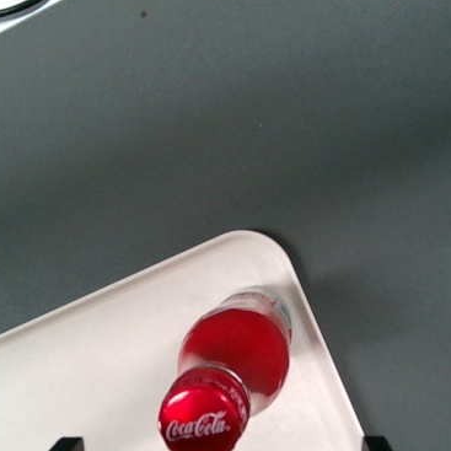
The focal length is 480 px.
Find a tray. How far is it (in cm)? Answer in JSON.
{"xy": [7, 418], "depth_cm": 34.2}
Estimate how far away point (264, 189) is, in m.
0.316
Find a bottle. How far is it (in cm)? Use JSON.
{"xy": [221, 393], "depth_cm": 16.6}
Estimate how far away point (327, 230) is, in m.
0.315
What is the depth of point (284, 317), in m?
0.287
